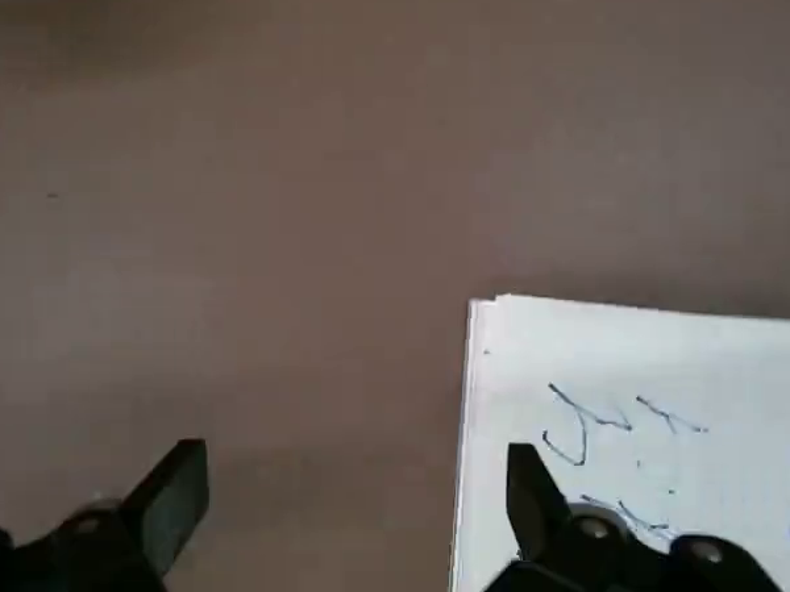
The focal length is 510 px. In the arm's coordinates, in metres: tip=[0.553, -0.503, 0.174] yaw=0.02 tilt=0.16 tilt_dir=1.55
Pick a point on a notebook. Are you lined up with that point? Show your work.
Notebook: pixel (664, 417)
Spot straight below the gripper: (376, 370)
Offset right in the picture ≈ 0.180 m
Offset up in the picture ≈ -0.029 m
Picture right, in the arm's axes = (cos(yaw), sin(yaw)) = (cos(0.02), sin(0.02)) = (1.000, 0.020)
Picture up, in the arm's axes = (-sin(yaw), cos(yaw)) = (-0.020, 1.000)
Move = offset right · picture right + offset up · picture up = 0.180 · (1.000, 0.020) + (-0.029) · (-0.020, 1.000) = (0.181, -0.025) m
New position = tip + move = (0.553, -0.503) + (0.181, -0.025) = (0.734, -0.528) m
Length of the move = √(0.181² + (-0.025)²) = 0.183 m
Lined up (within 0.02 m)? 0.183 ≥ 0.02, so no
